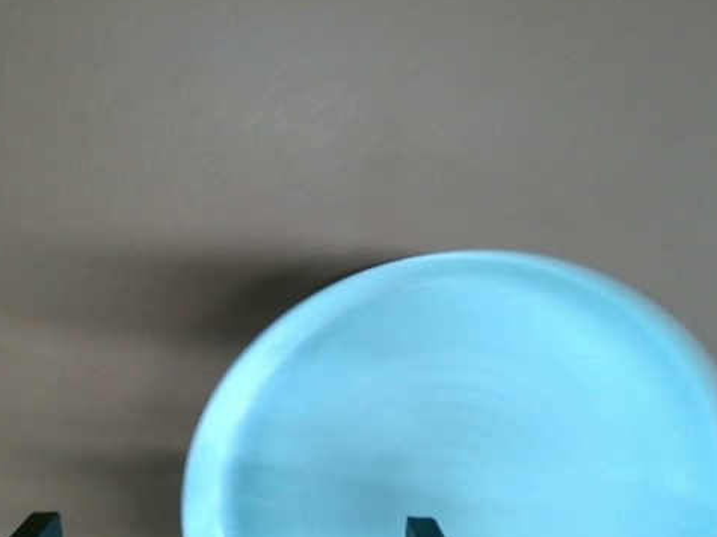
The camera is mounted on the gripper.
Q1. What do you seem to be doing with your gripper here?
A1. Moving over a plate

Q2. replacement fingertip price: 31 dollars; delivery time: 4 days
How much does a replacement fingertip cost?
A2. 31 dollars

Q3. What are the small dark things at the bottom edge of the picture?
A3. Your gripper's fingertips

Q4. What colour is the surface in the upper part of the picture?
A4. The surface is a greyish brown.

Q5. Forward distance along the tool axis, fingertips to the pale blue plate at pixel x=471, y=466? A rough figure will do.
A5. Roughly 4 centimeters ahead of the tips.

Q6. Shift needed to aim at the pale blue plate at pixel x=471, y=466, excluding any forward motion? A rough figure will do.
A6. Go 8 centimeters right and 0 centimeters up.

